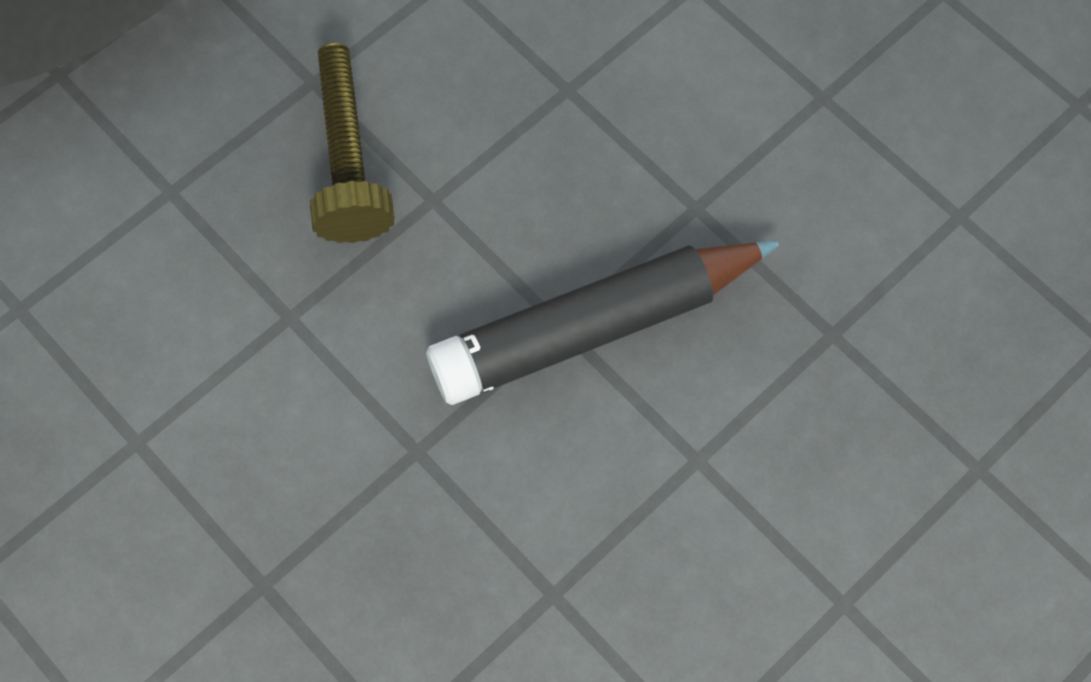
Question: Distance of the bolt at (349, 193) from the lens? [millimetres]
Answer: 352 millimetres

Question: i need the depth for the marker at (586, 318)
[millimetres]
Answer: 347 millimetres

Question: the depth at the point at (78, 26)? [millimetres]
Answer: 372 millimetres

